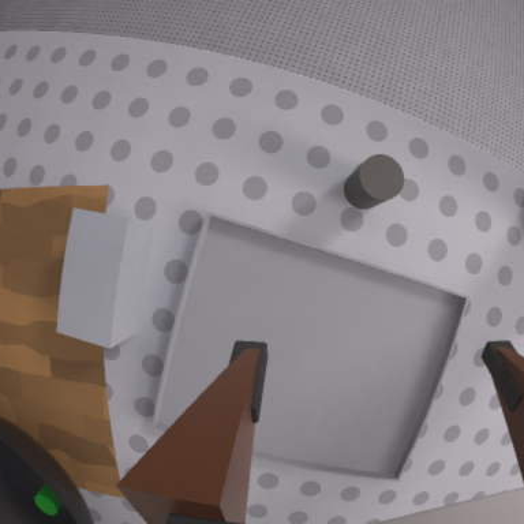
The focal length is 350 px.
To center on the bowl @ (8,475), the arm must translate left.
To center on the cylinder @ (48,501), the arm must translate left.
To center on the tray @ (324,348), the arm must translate left.
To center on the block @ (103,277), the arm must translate left.
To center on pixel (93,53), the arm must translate left.
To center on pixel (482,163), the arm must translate right.
